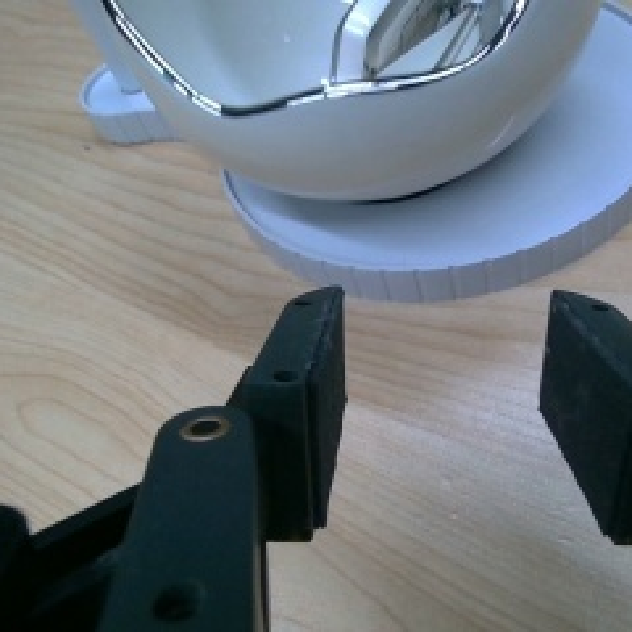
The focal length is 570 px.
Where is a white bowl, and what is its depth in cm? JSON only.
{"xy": [333, 135], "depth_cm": 13.2}
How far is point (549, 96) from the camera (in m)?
0.149
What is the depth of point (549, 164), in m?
0.183
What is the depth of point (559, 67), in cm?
14.2
